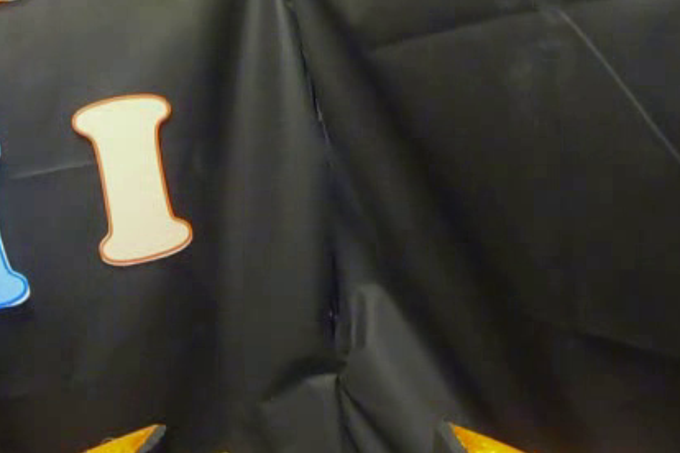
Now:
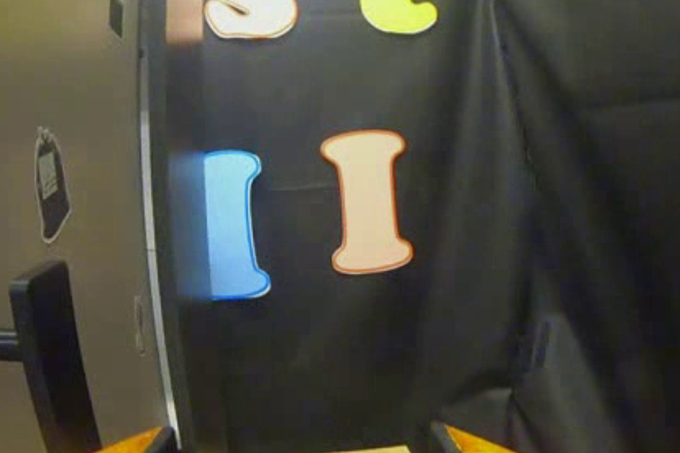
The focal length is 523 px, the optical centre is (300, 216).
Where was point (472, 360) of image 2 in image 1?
[284, 347]
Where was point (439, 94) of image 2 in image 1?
[212, 49]
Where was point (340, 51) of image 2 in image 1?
[94, 10]
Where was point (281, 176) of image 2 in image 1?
[26, 159]
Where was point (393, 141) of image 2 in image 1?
[156, 107]
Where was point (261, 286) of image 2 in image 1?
[19, 291]
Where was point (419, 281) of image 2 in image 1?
[207, 265]
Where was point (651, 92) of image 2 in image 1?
[454, 17]
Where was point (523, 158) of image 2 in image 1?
[310, 113]
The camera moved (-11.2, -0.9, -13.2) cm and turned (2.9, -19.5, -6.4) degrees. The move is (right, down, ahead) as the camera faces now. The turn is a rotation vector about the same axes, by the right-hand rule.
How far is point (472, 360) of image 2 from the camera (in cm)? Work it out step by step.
In image 1: (284, 347)
Lens distortion: too large to triangulate
Estimated depth ≈ 104.2 cm
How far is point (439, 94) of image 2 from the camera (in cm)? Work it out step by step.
In image 1: (212, 49)
Lens distortion: too large to triangulate
Estimated depth ≈ 107.8 cm
